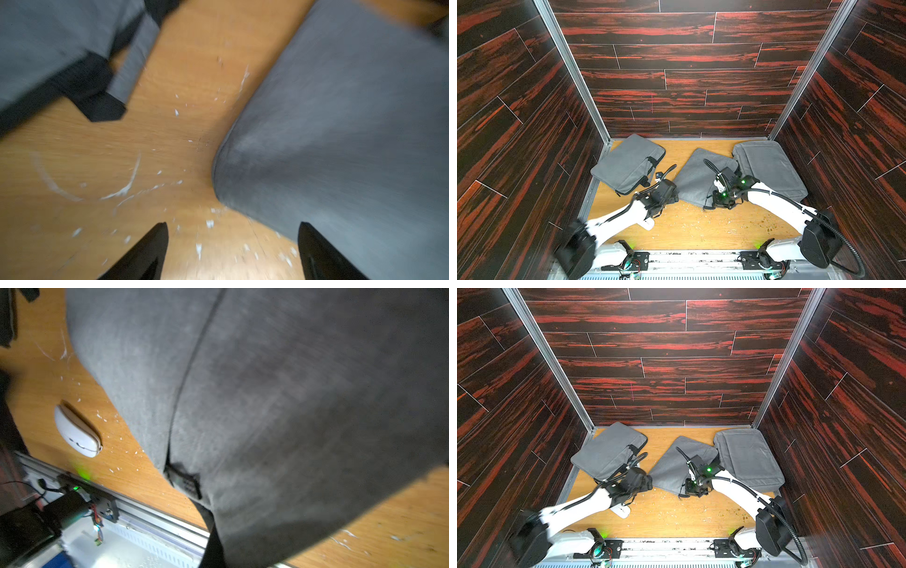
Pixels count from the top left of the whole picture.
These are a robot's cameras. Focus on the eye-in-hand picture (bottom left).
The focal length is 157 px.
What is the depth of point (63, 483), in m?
0.391
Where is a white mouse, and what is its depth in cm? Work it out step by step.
Position in the image: (77, 430)
Opposite edges: (54, 412), (97, 453)
Size in the image = sqrt((97 - 54)^2 + (453 - 412)^2) = 59 px
True size ≈ 10.5 cm
Depth = focal length * true size / size in the image = 157 * 10.5 / 59 = 27.9 cm
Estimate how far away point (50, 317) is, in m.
0.232
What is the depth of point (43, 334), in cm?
25.0
